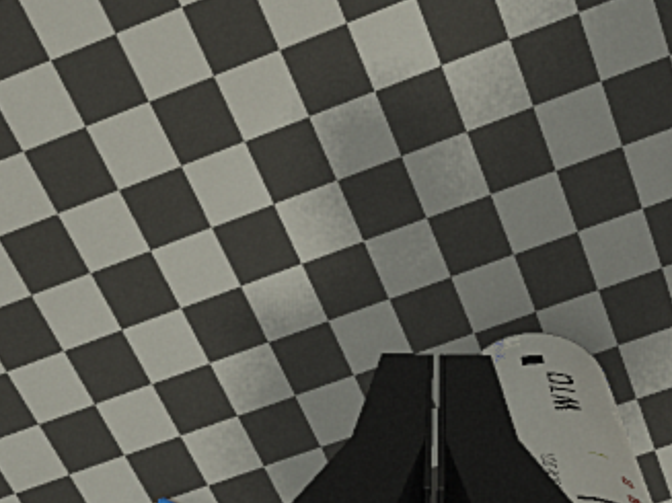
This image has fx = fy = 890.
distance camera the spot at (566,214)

11.1 inches

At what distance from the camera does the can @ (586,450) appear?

9.0 inches

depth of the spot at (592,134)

10.7 inches

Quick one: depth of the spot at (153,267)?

12.0 inches

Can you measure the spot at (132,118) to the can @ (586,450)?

6.7 inches

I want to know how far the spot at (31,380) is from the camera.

12.7 inches

